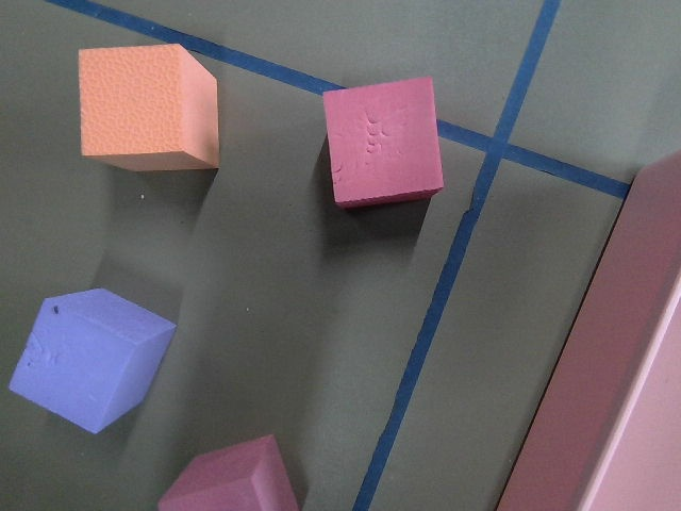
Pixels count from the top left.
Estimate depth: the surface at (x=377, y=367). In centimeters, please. approximately 33.0 centimeters
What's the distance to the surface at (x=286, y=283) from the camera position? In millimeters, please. approximately 333 millimeters
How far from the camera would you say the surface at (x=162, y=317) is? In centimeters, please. approximately 33.9 centimeters
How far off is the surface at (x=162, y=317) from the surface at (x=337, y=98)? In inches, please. approximately 7.5 inches
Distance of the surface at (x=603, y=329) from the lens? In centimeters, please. approximately 27.3 centimeters
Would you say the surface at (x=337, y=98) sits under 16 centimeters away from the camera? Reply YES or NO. NO
